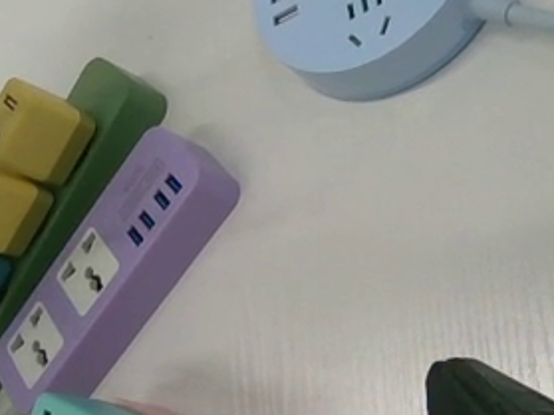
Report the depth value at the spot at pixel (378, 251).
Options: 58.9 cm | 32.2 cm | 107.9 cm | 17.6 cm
32.2 cm

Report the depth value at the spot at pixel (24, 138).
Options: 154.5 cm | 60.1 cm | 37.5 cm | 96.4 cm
37.5 cm

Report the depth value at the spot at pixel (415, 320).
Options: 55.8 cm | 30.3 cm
30.3 cm

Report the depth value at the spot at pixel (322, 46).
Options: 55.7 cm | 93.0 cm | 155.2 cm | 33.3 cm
33.3 cm

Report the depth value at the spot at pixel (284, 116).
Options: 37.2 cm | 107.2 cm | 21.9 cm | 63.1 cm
37.2 cm

